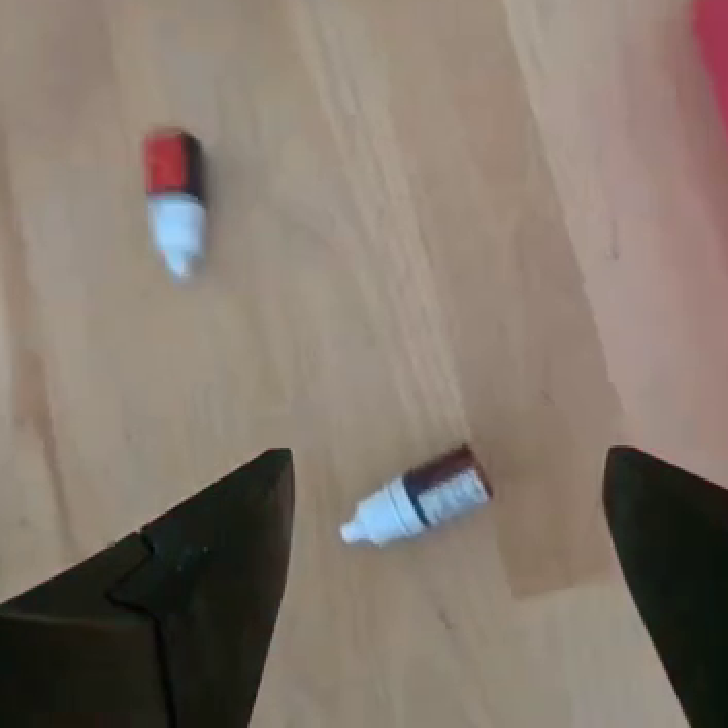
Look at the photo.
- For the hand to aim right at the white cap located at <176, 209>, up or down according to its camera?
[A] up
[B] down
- [A]
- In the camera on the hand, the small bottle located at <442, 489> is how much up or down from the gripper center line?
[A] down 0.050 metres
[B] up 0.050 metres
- [A]
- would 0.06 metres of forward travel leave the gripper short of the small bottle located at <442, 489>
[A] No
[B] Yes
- [B]
